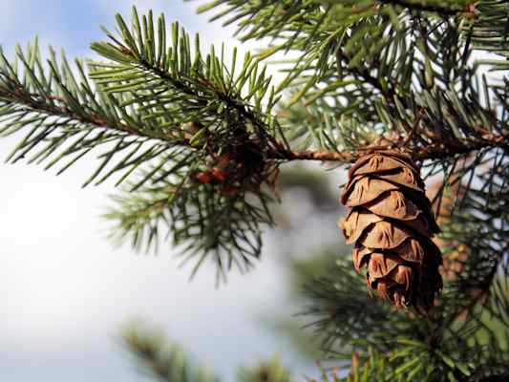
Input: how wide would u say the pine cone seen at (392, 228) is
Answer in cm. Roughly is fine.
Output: around 3 centimetres
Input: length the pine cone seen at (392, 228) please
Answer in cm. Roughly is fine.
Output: around 6 centimetres
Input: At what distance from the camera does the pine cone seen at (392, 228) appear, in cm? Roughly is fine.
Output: around 37 centimetres
